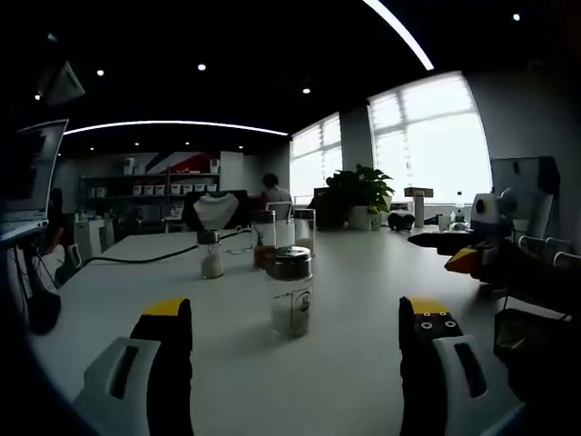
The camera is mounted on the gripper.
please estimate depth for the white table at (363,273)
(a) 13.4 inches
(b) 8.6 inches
(a)
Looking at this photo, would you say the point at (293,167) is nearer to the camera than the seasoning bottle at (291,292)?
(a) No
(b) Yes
(a)
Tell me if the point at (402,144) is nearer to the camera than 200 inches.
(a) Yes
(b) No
(a)
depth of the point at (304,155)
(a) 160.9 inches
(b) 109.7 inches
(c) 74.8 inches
(a)
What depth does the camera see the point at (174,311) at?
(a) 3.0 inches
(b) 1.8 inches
(a)
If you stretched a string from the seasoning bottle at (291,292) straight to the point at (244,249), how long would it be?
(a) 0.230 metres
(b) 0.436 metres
(b)
